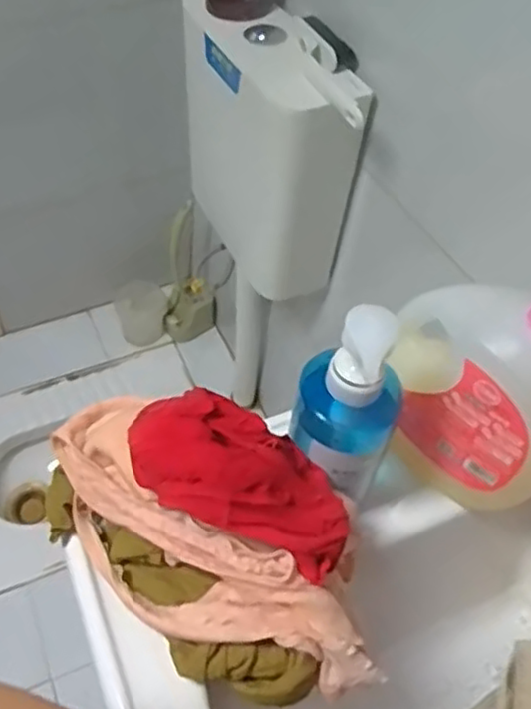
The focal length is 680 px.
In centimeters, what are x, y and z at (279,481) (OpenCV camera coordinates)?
(0.7, 7.6, 43.3)

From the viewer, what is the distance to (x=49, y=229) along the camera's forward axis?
1738mm

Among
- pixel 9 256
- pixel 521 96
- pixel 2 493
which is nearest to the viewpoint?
pixel 521 96

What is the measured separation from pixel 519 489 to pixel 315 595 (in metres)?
0.178

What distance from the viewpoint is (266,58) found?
0.893m

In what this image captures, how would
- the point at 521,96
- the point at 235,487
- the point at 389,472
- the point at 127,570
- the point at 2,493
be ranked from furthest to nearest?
the point at 2,493, the point at 521,96, the point at 389,472, the point at 127,570, the point at 235,487

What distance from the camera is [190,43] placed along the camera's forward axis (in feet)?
3.149

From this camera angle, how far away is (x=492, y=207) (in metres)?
0.973

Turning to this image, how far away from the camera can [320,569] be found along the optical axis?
1.443 ft

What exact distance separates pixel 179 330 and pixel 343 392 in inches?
50.66

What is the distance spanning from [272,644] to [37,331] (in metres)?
1.481

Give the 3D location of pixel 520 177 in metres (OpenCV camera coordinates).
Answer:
(0.343, -0.245, 0.940)

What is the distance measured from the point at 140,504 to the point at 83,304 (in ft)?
4.717

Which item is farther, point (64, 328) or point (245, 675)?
point (64, 328)

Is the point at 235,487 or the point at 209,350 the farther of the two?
the point at 209,350

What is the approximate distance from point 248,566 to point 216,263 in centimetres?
105.7

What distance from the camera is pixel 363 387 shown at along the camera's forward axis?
1.436 ft

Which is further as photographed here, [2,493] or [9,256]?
[9,256]

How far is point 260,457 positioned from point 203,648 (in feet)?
0.410

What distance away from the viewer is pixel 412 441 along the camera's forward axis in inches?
21.38

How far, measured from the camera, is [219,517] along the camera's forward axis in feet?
1.367

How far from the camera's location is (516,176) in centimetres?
94.0

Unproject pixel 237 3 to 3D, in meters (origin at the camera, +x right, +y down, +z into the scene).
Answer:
(-0.039, -0.497, 0.908)
